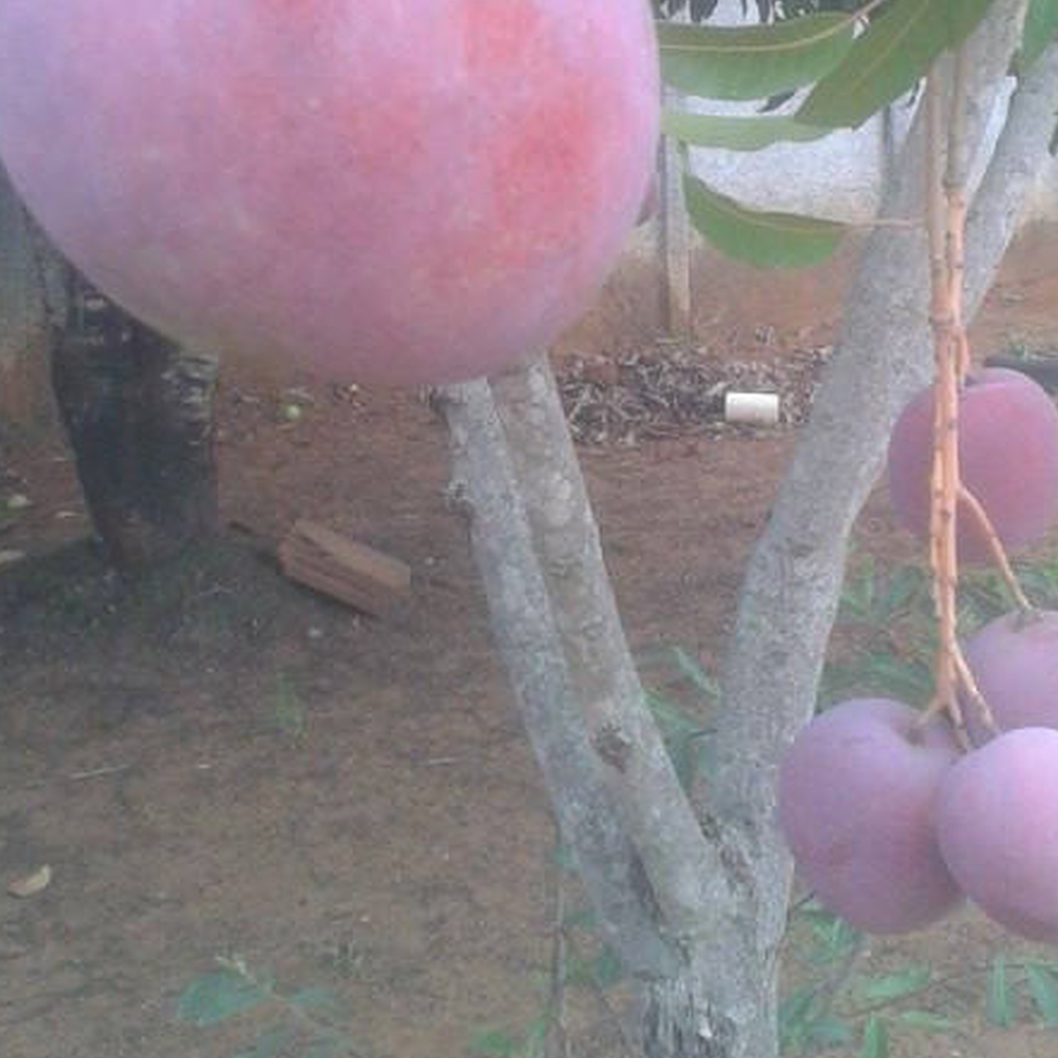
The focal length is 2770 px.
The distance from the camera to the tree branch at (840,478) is 1348 mm.
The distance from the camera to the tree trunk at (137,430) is 2913 mm.
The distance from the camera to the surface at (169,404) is 2917 mm.
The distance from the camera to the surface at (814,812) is 1039 mm.
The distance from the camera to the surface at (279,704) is 2777 mm.
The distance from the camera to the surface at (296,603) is 3045 mm.
